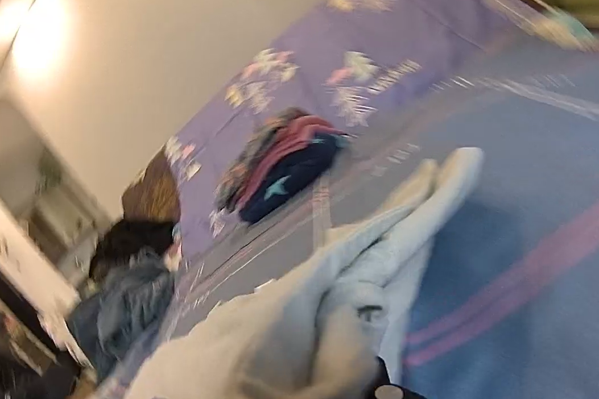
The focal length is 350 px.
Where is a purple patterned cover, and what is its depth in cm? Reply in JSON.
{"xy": [402, 23], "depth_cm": 95.0}
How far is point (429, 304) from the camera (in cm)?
19.2
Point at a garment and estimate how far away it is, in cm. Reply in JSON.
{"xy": [298, 169], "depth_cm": 56.9}
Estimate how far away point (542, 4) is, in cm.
68.3
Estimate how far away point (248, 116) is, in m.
1.277
